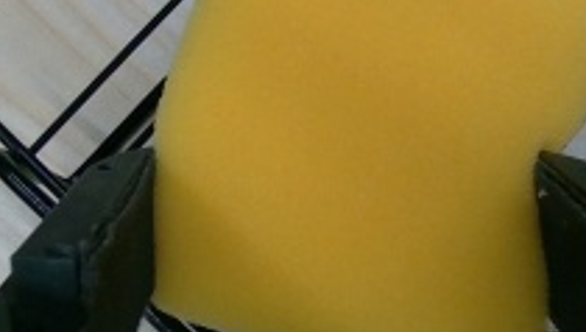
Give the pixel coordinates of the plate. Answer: plate not found
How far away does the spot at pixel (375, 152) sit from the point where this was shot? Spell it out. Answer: ten centimetres
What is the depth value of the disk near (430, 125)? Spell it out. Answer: not in this picture
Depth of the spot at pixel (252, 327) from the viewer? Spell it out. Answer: ten centimetres
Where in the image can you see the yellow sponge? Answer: (394, 71)
